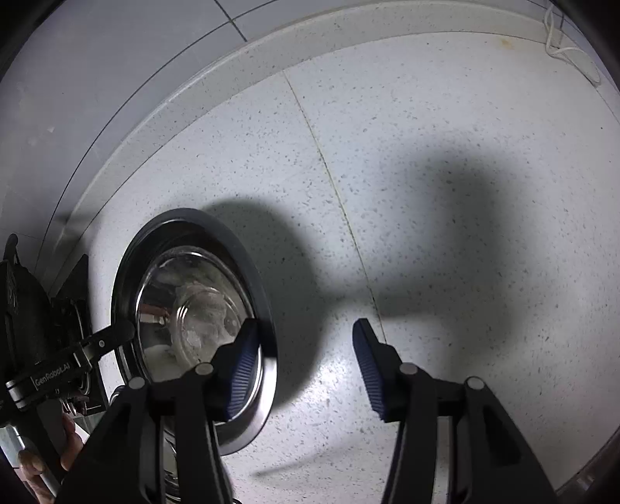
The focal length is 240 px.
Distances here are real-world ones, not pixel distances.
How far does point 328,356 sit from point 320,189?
11.6cm

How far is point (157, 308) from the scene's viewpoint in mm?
184

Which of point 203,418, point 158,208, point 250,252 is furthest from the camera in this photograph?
point 158,208

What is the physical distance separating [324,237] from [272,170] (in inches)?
2.91

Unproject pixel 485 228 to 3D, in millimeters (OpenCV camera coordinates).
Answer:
(119, -22, 126)

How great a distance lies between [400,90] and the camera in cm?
15.8

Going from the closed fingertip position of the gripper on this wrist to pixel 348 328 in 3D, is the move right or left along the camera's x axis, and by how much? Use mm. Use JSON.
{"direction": "right", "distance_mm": 25}

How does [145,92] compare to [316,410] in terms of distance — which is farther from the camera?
[145,92]

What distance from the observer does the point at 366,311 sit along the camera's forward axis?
146 millimetres

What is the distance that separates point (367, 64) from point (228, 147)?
6.50 inches

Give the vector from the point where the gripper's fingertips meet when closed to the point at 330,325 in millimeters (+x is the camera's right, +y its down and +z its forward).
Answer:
(14, 5, 22)

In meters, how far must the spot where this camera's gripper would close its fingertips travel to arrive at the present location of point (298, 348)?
0.035

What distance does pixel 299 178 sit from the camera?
174 millimetres

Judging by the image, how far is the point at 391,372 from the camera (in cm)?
7.7

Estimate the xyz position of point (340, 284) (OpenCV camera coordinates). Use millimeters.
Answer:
(21, 15, 152)

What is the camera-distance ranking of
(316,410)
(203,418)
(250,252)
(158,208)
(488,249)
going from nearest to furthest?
1. (203,418)
2. (488,249)
3. (316,410)
4. (250,252)
5. (158,208)

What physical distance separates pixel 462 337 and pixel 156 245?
9.48 inches

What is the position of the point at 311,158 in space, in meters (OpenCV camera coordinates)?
(0.003, -0.079, 0.173)

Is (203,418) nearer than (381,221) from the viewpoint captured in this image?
Yes

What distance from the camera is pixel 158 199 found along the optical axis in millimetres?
233

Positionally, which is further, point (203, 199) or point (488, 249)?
point (203, 199)

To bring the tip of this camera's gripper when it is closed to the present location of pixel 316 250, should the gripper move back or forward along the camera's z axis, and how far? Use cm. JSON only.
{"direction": "forward", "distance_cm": 3.2}

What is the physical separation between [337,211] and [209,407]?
0.453ft

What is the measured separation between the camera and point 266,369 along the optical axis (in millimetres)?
121

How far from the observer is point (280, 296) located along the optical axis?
0.539ft

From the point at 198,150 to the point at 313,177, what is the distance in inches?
5.75

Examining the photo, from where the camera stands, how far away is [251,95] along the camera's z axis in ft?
0.689
